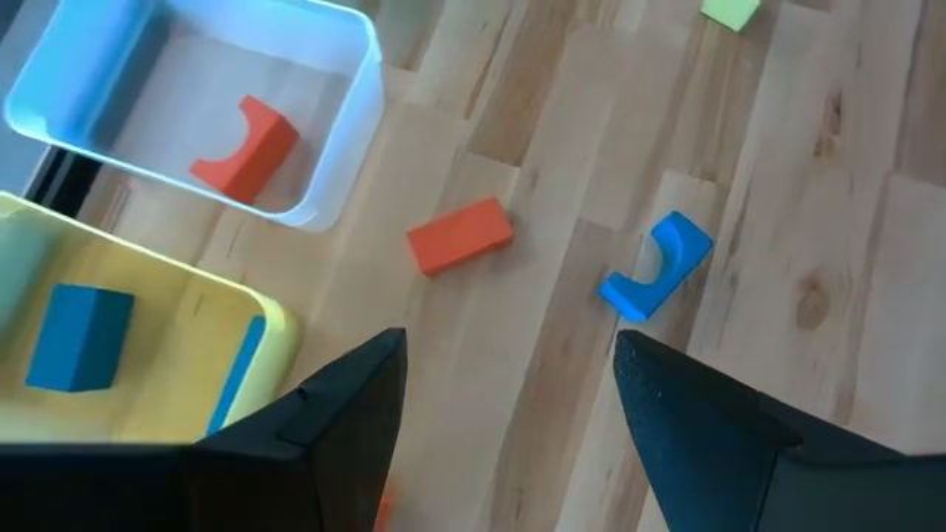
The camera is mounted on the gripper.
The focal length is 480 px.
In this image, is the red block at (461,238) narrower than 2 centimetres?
No.

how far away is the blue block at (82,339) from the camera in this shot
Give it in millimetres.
Around 275 millimetres.

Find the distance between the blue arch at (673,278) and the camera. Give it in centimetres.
Around 26.7 centimetres.

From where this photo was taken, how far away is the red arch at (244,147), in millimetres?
Around 290 millimetres.

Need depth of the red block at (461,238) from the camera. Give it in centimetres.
Around 29.1 centimetres.

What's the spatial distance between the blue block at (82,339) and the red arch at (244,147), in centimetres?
Around 14.5 centimetres.

